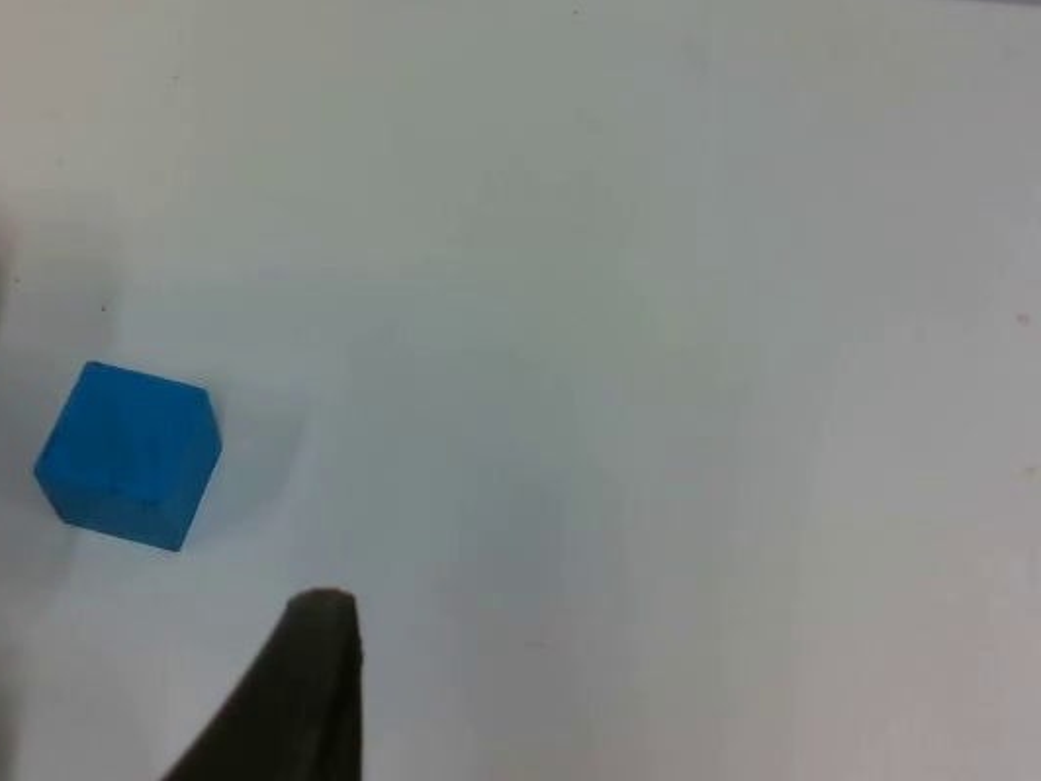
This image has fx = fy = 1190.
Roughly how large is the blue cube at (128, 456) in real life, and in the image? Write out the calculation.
Actual span ~ 6.6 cm
Endpoints: (103, 533), (155, 377)
Span in the image = sqrt((155 - 103)**2 + (533 - 377)**2) = 164 px
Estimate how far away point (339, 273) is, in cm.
53.7
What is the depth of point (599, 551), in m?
0.469
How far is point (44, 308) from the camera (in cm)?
52.4
